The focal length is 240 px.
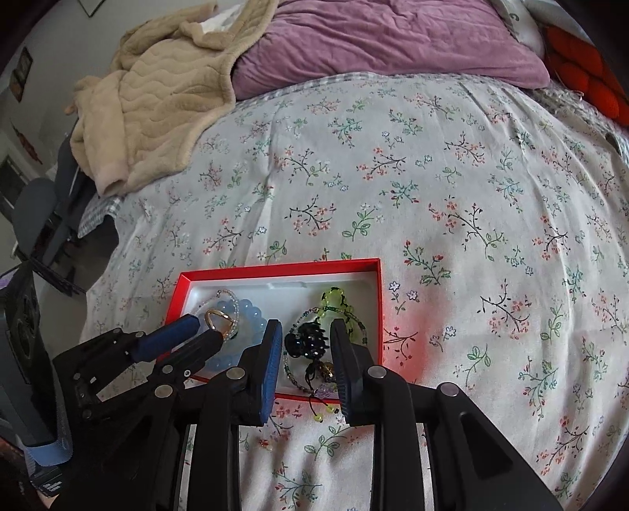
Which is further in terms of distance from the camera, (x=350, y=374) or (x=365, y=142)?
(x=365, y=142)

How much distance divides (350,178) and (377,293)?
0.555ft

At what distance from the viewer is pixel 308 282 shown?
0.599 feet

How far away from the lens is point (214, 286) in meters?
0.21

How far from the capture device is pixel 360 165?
27.6 cm

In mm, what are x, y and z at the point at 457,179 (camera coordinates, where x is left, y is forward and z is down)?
(-168, 220, -96)

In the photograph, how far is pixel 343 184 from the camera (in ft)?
0.90

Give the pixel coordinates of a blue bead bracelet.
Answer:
(252, 313)

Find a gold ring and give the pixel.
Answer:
(217, 317)

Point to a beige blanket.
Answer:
(157, 102)

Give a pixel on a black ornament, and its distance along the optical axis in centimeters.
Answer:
(306, 343), 15.3 centimeters

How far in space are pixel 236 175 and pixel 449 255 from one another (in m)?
0.32

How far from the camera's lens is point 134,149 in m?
0.52

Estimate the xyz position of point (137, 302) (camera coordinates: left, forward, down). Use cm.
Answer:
(26.4, 30.4, 5.7)

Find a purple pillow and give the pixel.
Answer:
(393,35)

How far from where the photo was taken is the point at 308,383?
0.14 m

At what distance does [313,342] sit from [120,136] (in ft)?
2.69

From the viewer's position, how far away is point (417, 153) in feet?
0.83

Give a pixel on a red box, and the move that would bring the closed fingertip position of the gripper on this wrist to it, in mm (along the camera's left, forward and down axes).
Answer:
(379,298), offset (-44, 19, -15)

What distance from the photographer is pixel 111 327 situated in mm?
312

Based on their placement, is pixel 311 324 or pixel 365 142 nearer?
pixel 311 324

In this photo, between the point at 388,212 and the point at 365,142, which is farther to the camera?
the point at 365,142

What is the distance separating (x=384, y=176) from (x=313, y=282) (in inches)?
6.42
